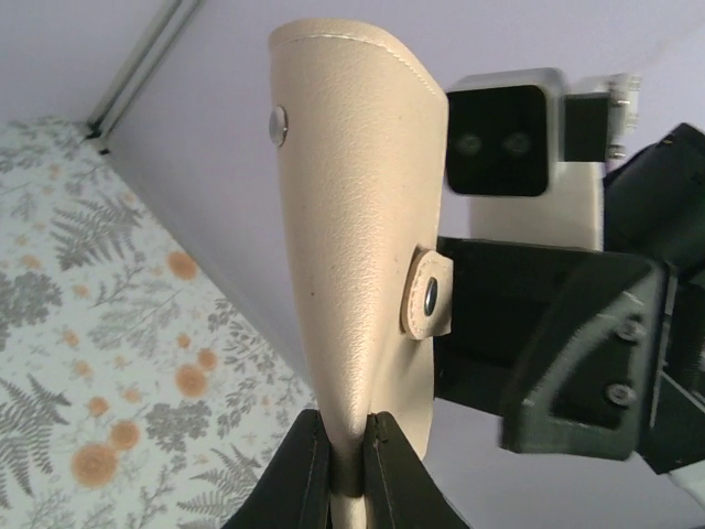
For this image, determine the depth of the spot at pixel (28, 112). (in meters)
around 0.594 meters

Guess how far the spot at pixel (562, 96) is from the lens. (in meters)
around 0.160 meters

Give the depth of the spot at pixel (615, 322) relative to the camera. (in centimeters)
around 13.5 centimeters

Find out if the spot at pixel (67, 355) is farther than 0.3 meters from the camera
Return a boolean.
true

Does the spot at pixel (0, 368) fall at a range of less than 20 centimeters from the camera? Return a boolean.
false

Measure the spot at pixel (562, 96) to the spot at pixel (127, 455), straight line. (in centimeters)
around 49.2 centimeters

